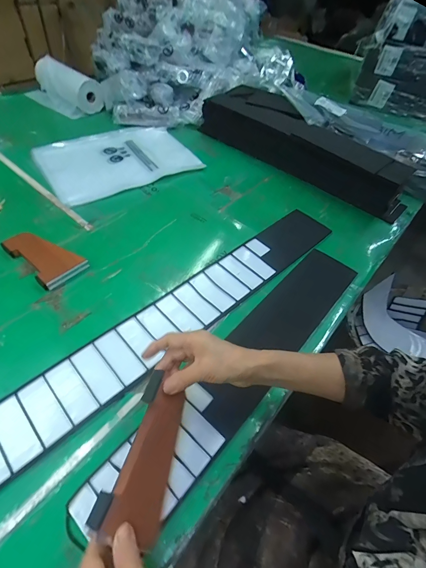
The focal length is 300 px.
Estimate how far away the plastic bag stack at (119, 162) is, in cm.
77.5
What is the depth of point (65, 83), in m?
0.893
